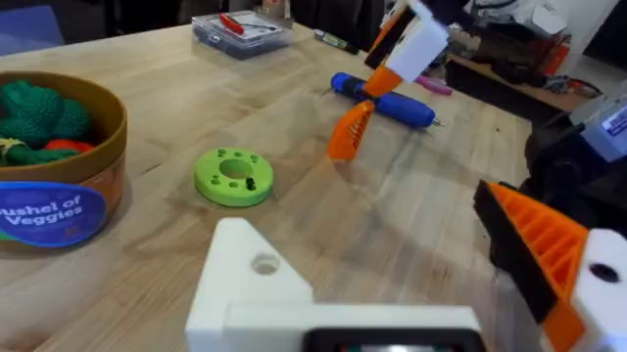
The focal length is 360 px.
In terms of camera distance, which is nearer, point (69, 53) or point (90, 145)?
point (90, 145)

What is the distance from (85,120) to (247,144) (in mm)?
203

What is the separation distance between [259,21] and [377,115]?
364mm

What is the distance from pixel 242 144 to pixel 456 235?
0.986 ft

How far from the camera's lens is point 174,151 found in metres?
0.434

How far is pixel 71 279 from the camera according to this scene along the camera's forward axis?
0.278 m

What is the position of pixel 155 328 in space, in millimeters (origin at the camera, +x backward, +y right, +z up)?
(-267, -116, -111)

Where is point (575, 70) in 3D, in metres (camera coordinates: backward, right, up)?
(-2.016, 1.498, 0.616)

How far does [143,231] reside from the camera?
1.086ft

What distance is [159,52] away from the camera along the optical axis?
639 mm

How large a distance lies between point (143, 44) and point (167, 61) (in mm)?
70

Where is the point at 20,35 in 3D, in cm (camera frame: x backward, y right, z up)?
(-128.7, -104.9, 52.0)

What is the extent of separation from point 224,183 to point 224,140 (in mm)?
113

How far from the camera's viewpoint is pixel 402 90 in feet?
2.656

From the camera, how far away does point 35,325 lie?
24.7 centimetres

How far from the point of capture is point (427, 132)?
665 millimetres

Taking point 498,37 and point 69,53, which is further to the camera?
point 498,37

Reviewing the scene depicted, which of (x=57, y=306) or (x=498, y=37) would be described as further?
(x=498, y=37)

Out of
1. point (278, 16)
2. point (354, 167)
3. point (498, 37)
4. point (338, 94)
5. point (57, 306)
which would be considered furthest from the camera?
point (498, 37)

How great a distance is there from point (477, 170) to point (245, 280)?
0.578m

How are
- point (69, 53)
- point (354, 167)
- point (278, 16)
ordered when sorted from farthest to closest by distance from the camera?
1. point (278, 16)
2. point (69, 53)
3. point (354, 167)

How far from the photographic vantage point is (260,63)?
0.719 m

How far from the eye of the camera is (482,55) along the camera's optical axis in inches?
76.71
